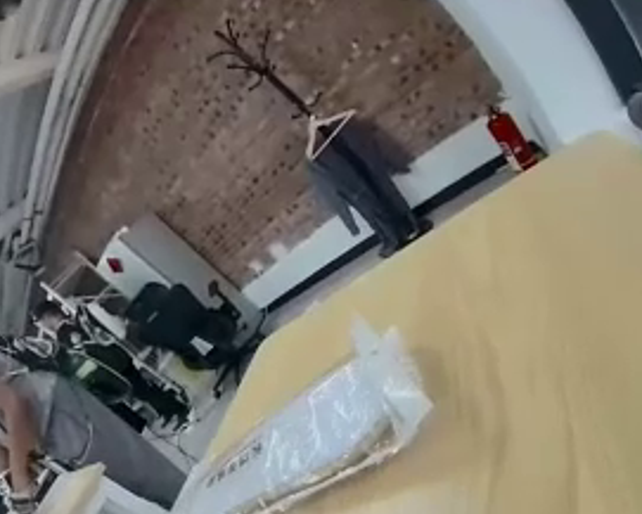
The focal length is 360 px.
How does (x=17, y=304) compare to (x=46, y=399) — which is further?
(x=17, y=304)

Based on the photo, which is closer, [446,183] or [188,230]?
[446,183]

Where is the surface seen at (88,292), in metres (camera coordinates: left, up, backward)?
(2.864, -0.304, -3.914)

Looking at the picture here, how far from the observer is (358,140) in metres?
2.378

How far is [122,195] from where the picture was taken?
322.1cm

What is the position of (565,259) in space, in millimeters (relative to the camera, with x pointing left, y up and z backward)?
(-198, 8, -278)

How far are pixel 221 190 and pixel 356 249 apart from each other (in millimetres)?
1212

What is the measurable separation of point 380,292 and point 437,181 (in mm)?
2251

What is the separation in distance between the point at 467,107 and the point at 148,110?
2302 millimetres

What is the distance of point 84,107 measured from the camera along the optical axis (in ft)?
9.154

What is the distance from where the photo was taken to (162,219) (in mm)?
3271

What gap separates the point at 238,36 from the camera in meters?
2.323

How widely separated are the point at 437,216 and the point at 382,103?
2.673 ft

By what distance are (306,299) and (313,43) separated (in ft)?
6.259

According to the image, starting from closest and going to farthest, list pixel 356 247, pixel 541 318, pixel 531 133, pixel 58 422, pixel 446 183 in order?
pixel 541 318 → pixel 58 422 → pixel 531 133 → pixel 446 183 → pixel 356 247

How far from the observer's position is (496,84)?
214.4 cm

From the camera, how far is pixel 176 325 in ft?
7.206

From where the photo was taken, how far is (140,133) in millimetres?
2859

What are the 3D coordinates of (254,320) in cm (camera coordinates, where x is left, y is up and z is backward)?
(64.1, -60.9, -342.0)

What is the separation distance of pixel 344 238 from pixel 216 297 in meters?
1.126

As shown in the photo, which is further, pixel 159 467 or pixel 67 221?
pixel 67 221

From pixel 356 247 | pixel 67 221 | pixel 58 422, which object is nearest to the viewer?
pixel 58 422

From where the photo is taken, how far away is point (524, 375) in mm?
217
